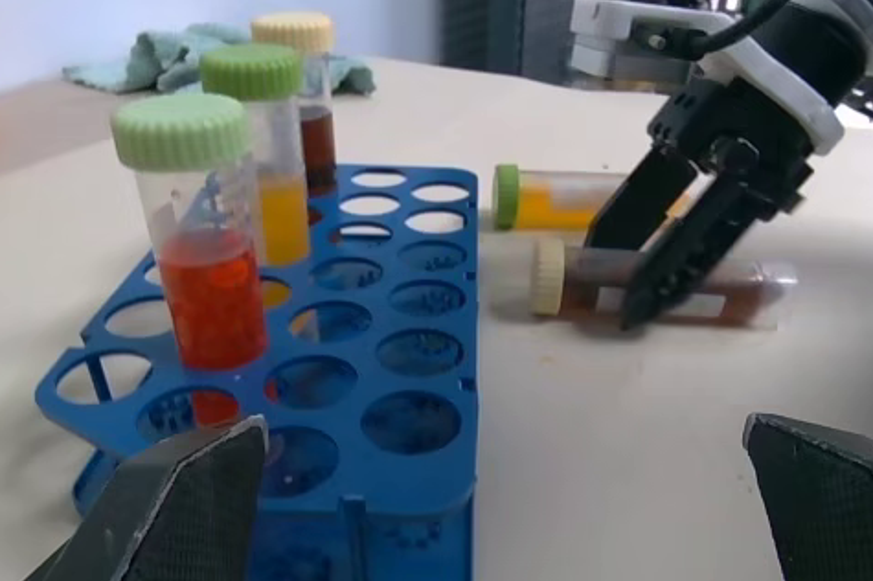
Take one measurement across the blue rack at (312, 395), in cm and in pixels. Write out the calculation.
Physical span ≈ 12.8 cm
Opposite edges: (37, 388), (476, 400)
Span in pixels = √((476 − 37)² + (400 − 388)²) = 439 px
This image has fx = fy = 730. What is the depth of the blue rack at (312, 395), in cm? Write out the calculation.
Depth = focal length × physical span ÷ span in pixels = 730 × 12.8 ÷ 439 = 21.3 cm
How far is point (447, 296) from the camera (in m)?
0.268
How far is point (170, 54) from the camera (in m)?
0.636
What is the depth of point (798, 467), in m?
0.088
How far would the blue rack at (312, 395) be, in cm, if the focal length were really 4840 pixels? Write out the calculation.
Depth = focal length × physical span ÷ span in pixels = 4840 × 12.8 ÷ 439 = 141.1 cm
